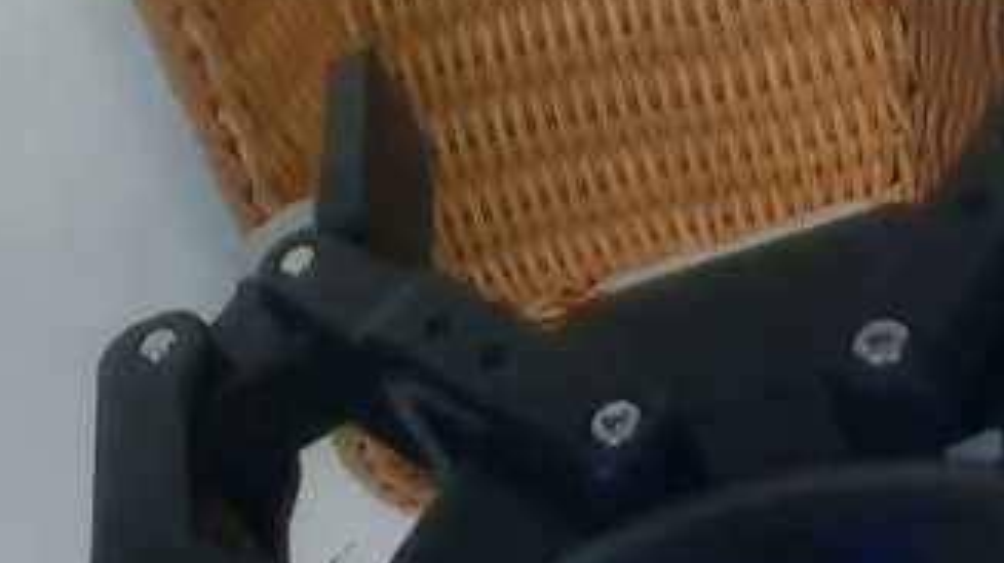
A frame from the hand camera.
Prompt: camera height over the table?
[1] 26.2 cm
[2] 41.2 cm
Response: 2

